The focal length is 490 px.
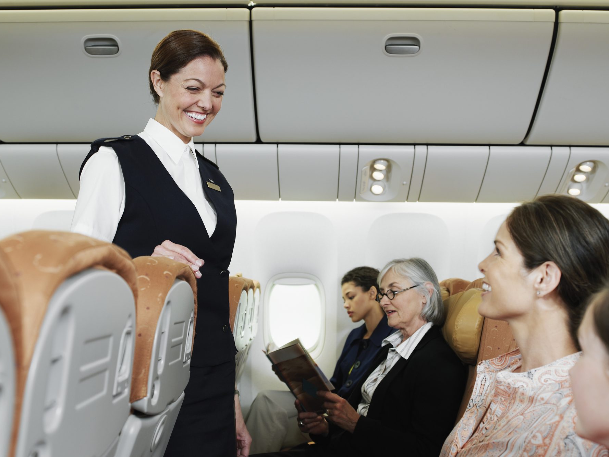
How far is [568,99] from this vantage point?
3526mm

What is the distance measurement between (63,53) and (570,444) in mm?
3455

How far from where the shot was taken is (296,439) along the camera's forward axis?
13.9 feet

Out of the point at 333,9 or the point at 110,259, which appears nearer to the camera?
the point at 110,259

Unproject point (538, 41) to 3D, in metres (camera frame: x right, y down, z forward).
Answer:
(1.49, -1.20, 3.17)

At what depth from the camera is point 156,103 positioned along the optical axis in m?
1.74

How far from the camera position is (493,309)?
1.55m

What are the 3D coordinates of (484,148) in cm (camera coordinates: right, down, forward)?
(144, -64, 396)

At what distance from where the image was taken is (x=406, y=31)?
311 centimetres

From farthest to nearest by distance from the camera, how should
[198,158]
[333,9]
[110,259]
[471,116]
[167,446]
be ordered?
[471,116], [333,9], [198,158], [167,446], [110,259]

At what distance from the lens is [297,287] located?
540 cm

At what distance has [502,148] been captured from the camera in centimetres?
396

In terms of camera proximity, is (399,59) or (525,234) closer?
(525,234)

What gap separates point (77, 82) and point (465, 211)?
371 centimetres

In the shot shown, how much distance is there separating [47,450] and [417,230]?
4.76m

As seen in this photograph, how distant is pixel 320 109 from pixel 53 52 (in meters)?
1.84

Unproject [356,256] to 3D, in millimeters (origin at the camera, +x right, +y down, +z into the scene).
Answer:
(531, 285, 5082)

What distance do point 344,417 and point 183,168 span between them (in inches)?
66.2

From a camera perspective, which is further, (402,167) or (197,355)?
(402,167)

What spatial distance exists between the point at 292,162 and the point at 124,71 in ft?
4.70

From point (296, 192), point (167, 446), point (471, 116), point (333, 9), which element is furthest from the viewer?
point (296, 192)

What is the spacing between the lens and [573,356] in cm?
137

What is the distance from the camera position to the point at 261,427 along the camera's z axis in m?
4.14
